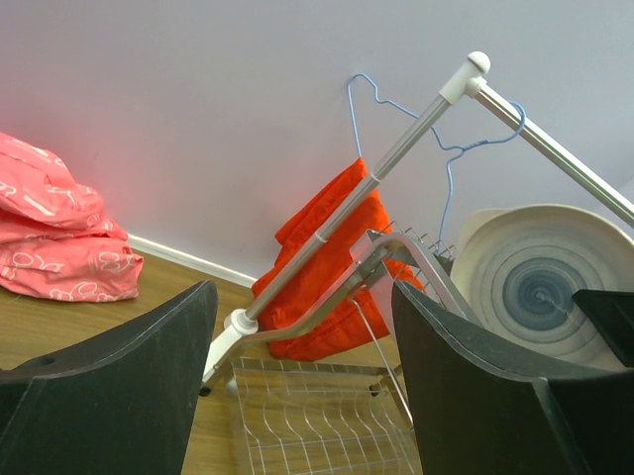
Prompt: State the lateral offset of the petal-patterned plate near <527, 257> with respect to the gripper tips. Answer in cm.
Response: 22.0 centimeters right, approximately.

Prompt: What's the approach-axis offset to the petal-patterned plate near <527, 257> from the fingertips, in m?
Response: That'd be 0.160 meters.

